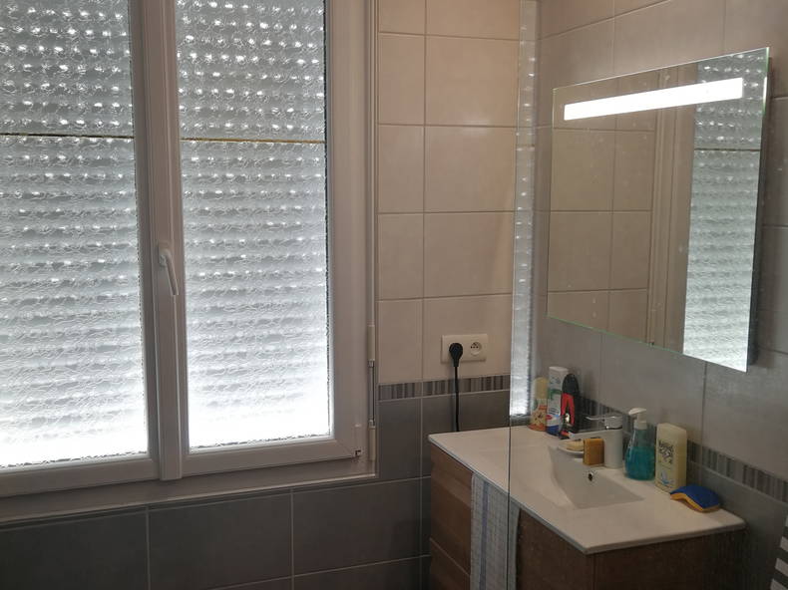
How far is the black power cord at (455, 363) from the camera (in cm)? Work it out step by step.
Edge pixels: (455, 342), (455, 431)
Actual size ≈ 27.0 cm
Size in the image = 431 - 342 = 89 px
Focal length ≈ 820 px
Distance from the camera = focal length · actual size / size in the image = 820 · 27.0 / 89 = 248.8 cm
